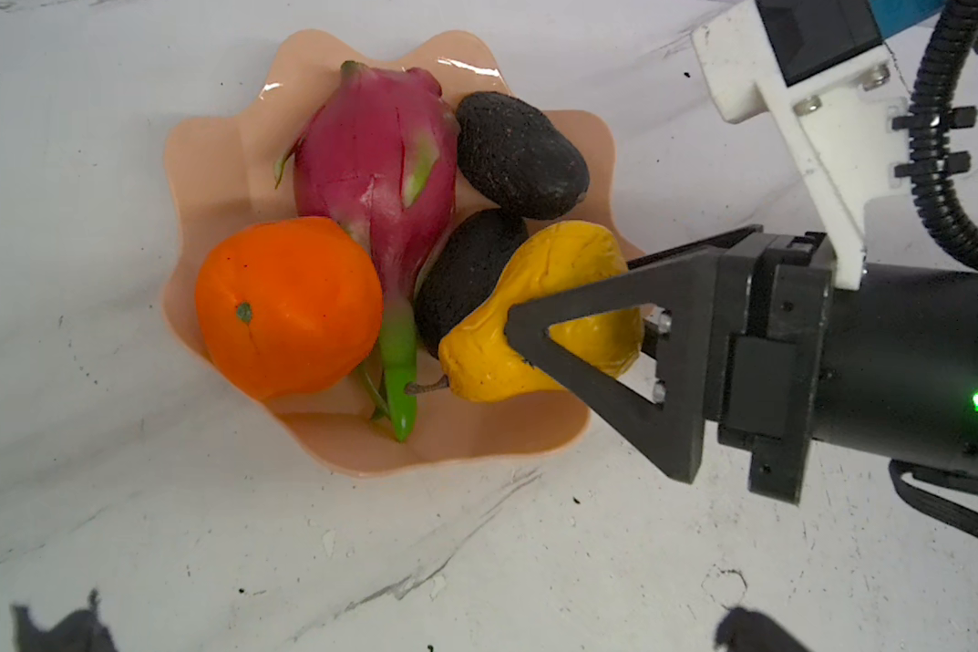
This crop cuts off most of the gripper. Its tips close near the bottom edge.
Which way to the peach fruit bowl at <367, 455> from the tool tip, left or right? Left
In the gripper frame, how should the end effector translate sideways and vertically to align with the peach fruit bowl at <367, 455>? Left 0.026m, down 0.086m
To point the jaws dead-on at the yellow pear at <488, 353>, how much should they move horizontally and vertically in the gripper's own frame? Right 0.023m, down 0.035m
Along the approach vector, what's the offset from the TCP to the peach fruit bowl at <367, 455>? 0.144m
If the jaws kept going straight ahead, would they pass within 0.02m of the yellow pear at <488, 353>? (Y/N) N
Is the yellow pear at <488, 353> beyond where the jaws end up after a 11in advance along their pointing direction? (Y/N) N
